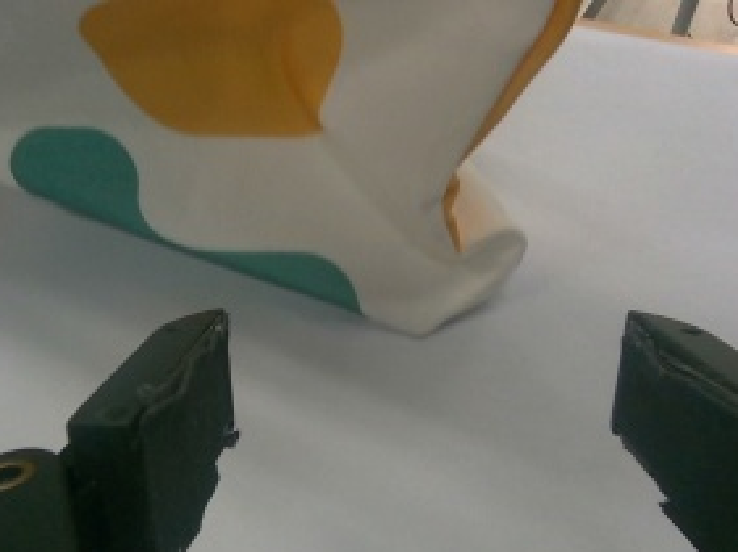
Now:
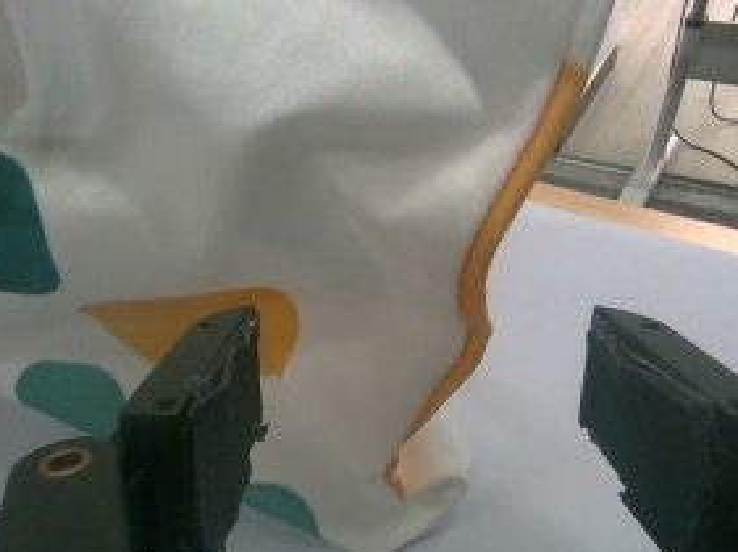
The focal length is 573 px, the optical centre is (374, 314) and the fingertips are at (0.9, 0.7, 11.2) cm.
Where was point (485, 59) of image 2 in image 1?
out of view
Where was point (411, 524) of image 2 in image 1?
[460, 292]
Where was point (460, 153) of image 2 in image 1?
out of view
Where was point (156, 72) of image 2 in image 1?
out of view
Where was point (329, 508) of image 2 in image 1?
[368, 274]
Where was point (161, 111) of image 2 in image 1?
out of view
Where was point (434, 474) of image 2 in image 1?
[491, 225]
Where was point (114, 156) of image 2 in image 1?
out of view
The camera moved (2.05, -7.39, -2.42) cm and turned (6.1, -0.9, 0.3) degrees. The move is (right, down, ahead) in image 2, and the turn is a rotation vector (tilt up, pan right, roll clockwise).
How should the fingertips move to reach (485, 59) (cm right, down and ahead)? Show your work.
Same point in image 1: out of view, so can't triangulate
Depth by eye ≈ 11.8 cm
Right of the camera = (x - centre x) * depth / focal length = (485 - 374) * 11.8 / 573 = 2.3 cm
Down from the camera = (y - centre y) * depth / focal length = (59 - 314) * 11.8 / 573 = -5.3 cm
Offset = (right, down, depth) - fingertips = (2.3, -5.3, 11.8) - (0.9, 0.7, 11.2) = (1.4, -6.0, 0.6) cm
If I closed now, would that point be between the fingertips? no
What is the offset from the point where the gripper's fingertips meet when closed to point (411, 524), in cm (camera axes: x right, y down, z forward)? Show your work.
Same point in image 1: (460, 292)
Lens distortion: small
Without the rotation = (460, 292) rotated by (-6.1, 0.9, -0.3) degrees = (469, 353)
Disparity in y = 353 - 524 = -171 px
Pixels from centre = 353 - 314 = 39 px
Depth = (focal length * move down - pixels from centre * move ahead) / disparity = (573 * (-7.39) - 39 * (-2.42)) / (-171) = (-4234.47 - (-94.38)) / (-171) = -4140.09 / (-171) = 24.2 cm
Right of the camera = (x - centre x) * depth / focal length = (411 - 374) * 24.2 / 573 = 1.6 cm
Down from the camera = (y - centre y) * depth / focal length = (524 - 314) * 24.2 / 573 = 8.9 cm
Offset = (right, down, depth) - fingertips = (1.6, 8.9, 24.2) - (0.9, 0.7, 11.2) = (0.7, 8.2, 13.0) cm
If I closed now, would that point be between the fingertips? no
